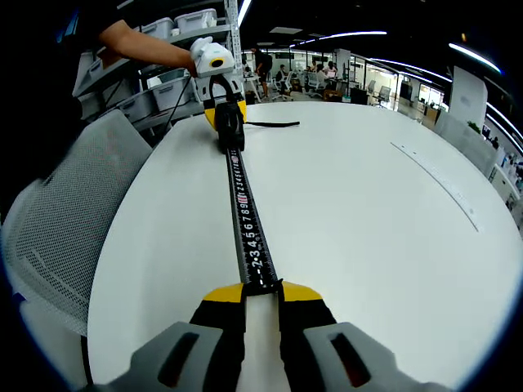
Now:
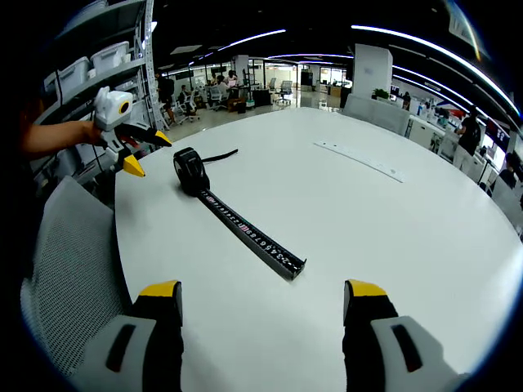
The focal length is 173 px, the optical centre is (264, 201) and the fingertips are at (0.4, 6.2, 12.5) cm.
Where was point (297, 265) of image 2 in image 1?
[267, 278]
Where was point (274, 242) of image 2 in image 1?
[262, 233]
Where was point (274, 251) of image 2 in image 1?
[252, 244]
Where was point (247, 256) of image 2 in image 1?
[226, 232]
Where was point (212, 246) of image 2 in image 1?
[201, 206]
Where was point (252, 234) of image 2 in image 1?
[245, 210]
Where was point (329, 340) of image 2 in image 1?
out of view
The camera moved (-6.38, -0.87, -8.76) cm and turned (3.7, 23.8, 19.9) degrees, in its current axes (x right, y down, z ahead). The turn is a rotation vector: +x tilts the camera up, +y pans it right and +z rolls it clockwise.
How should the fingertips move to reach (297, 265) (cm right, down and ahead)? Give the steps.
In image 1: (267, 278)
Lens distortion: small
With the camera's turn undone = (267, 278) rotated by (-3.7, -23.8, -19.9) degrees = (224, 303)
Shift in x = 224 - 297 = -73 px
Pixels from centre = 224 - 264 = -40 px
Depth = (focal length * move right - pixels from centre * move ahead) / shift = (173 * (-6.38) - (-40) * (-8.76)) / (-73) = (-1103.74 - 350.4) / (-73) = -1454.14 / (-73) = 19.9 cm
Right of the camera ≈ 4.1 cm
Down from the camera ≈ 7.7 cm
From the fingertips = (right, down, depth) - fingertips = (4.1, 7.7, 19.9) - (0.4, 6.2, 12.5) = (3.7, 1.5, 7.4) cm
Between the fingers? no
